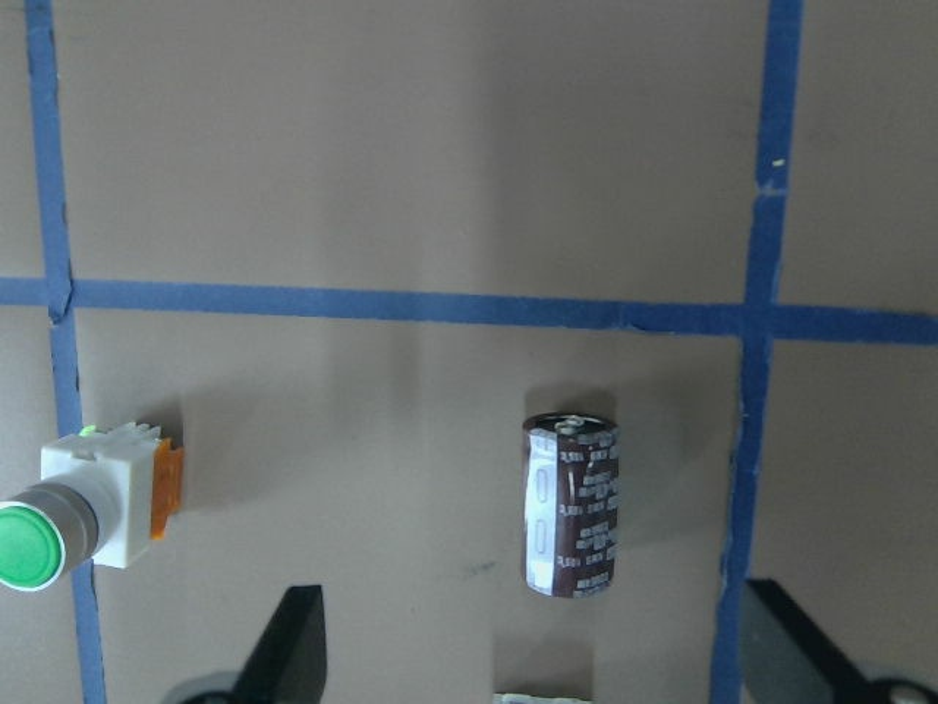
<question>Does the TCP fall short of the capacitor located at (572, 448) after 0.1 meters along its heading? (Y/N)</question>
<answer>N</answer>
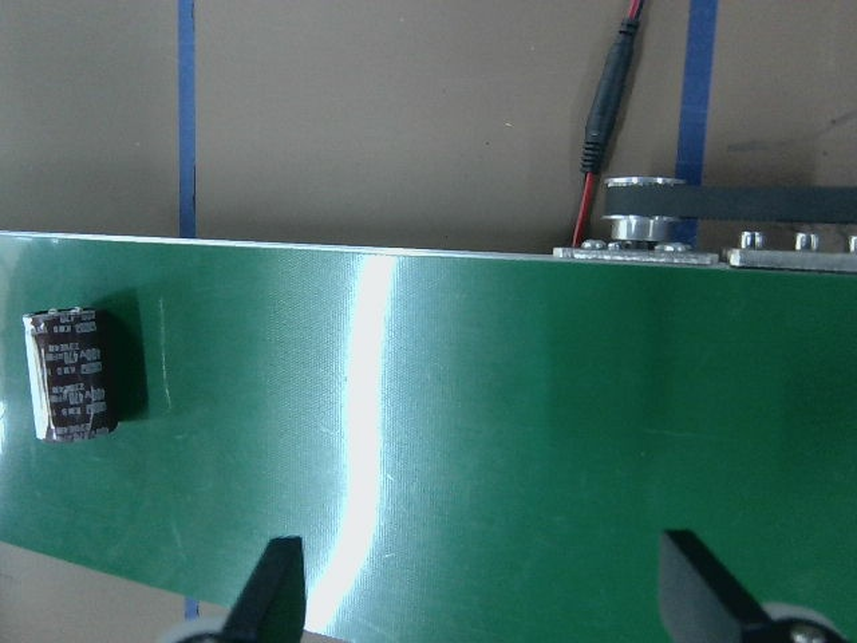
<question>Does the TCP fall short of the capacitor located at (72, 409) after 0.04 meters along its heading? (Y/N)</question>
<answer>Y</answer>
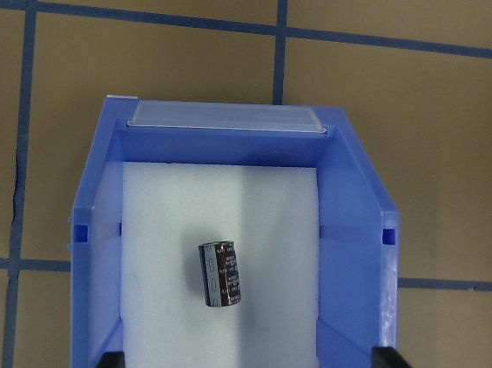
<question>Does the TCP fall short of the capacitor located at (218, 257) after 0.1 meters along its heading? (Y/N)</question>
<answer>Y</answer>
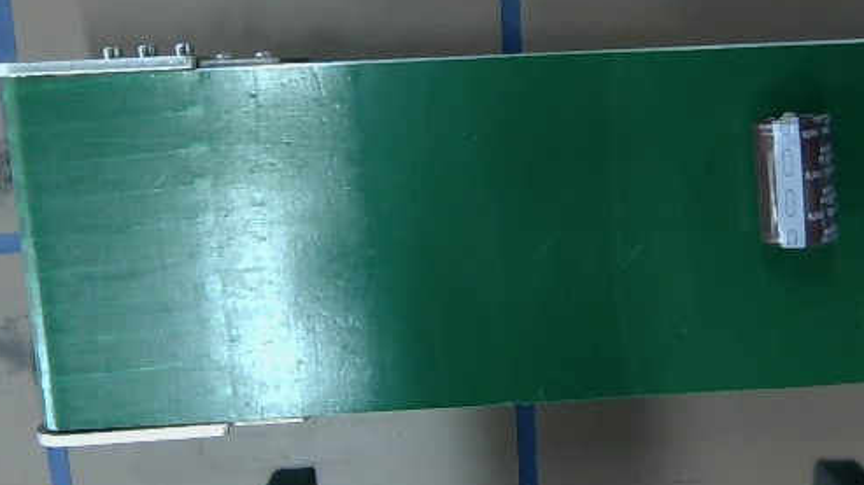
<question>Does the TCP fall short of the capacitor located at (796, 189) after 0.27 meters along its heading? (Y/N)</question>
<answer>N</answer>
